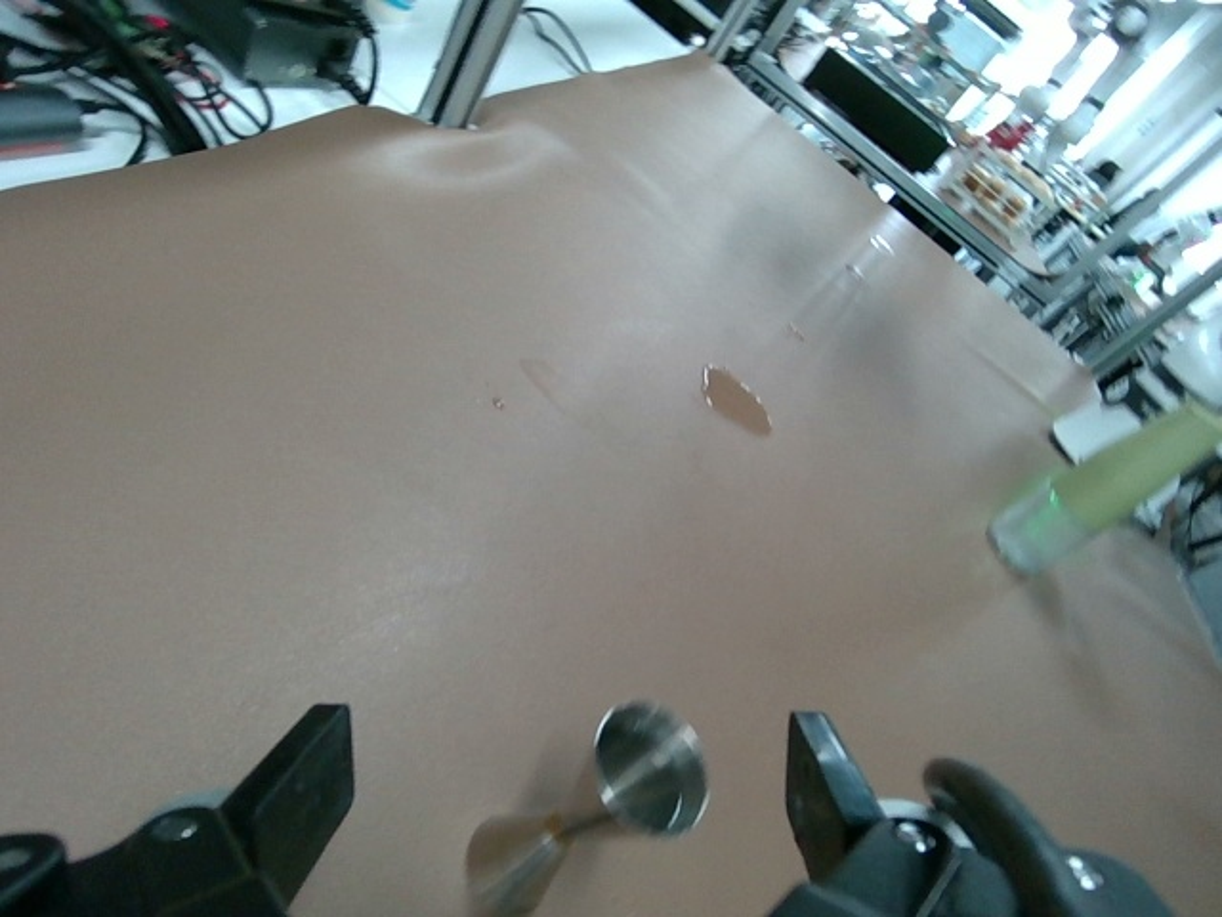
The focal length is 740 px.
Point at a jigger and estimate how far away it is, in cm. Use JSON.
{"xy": [642, 772], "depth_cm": 26.8}
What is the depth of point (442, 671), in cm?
37.2
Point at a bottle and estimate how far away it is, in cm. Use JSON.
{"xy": [1108, 490], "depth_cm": 74.0}
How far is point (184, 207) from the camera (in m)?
0.482
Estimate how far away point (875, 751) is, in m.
0.507
